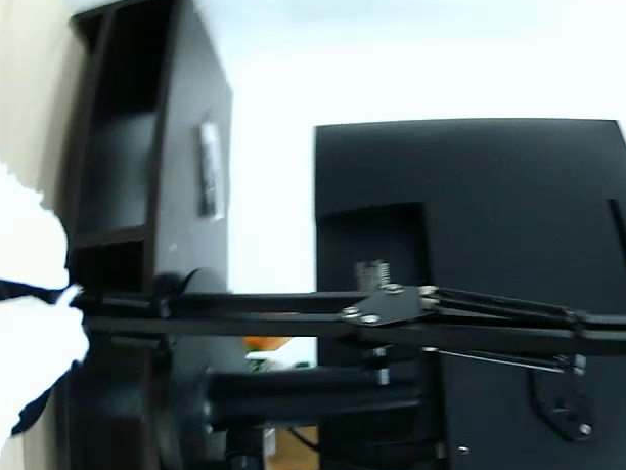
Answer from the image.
Input: Range to the spot at <572, 170>?
A: 2569 mm
B: 955 mm
C: 582 mm
D: 1566 mm
Output: C
Input: I want to know how far the spot at <356, 169> is from the camera.
A: 612 mm
B: 1341 mm
C: 2934 mm
D: 280 mm
Output: A
Input: Give me the direct distance from the spot at <535, 10> to the spot at <572, 170>.
A: 87 mm
B: 182 mm
Output: B
Input: Do you think the spot at <501, 154> or the spot at <578, 95> is closer to the camera?
A: the spot at <501, 154>
B: the spot at <578, 95>
Output: A
Input: So how far away from us is the spot at <535, 10> in this picture?
A: 589 mm
B: 963 mm
Output: A
Input: Find the real distance, not the image one, between the spot at <501, 154> and the spot at <532, 257>.
A: 64 mm
B: 117 mm
C: 215 mm
D: 395 mm
Output: B
Input: The spot at <361, 146> from the spot at <578, 95>, distance?
A: 108 mm
B: 351 mm
C: 194 mm
Output: B
